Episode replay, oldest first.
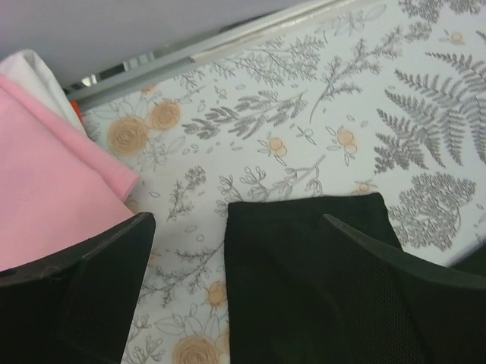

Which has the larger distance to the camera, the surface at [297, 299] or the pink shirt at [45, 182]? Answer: The surface at [297, 299].
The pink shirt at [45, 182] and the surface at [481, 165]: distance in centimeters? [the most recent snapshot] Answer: 32.0 cm.
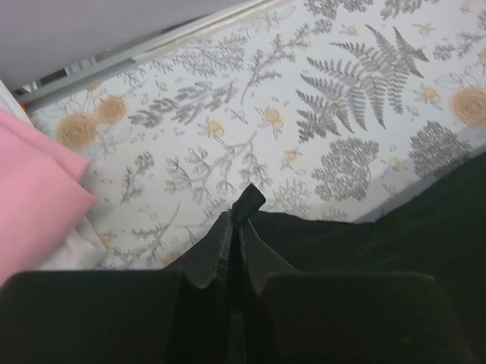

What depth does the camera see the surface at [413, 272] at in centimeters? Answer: 23.6 cm.
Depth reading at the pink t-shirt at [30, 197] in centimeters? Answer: 20.7 cm.
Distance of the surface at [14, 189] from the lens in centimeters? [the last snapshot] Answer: 20.5 cm.
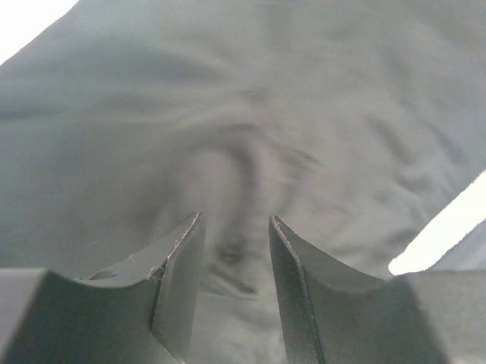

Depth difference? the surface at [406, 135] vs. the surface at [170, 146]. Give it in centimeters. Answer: 6.8 cm.
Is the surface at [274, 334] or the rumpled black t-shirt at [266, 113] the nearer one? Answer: The rumpled black t-shirt at [266, 113].
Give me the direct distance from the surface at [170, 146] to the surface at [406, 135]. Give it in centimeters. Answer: 20.2 cm.
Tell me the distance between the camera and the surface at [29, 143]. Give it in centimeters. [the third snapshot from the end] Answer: 20.2 cm.
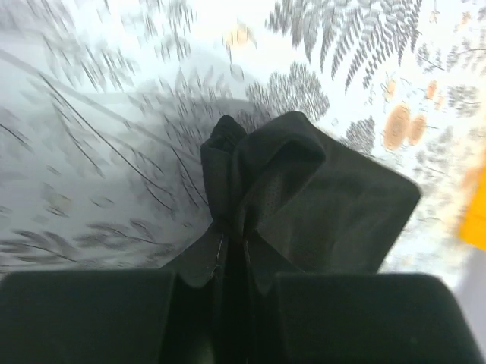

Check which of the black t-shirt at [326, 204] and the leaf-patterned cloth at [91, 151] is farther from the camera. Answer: The black t-shirt.
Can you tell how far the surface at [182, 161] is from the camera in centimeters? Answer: 14.8 cm.
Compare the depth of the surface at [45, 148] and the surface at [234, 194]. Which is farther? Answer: The surface at [234, 194].
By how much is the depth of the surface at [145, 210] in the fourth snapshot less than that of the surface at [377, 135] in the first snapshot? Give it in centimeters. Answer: 9.8 cm.
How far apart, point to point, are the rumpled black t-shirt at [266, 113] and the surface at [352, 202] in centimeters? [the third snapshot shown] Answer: 12.1 cm.
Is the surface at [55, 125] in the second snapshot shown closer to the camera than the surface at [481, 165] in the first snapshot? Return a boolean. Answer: False
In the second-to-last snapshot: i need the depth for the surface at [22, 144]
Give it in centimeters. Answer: 16.1 cm.
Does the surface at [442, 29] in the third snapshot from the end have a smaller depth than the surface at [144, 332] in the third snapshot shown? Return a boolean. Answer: False
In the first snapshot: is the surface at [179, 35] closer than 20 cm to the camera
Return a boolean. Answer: False
